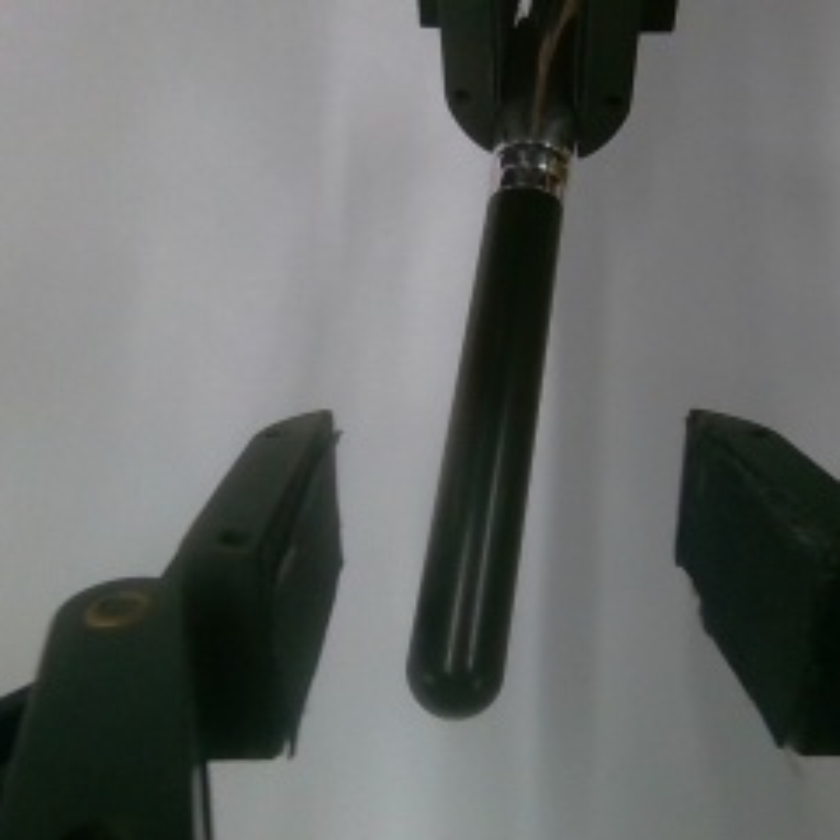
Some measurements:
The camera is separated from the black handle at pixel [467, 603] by 7.5 centimetres.
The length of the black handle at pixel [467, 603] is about 6.9 centimetres.
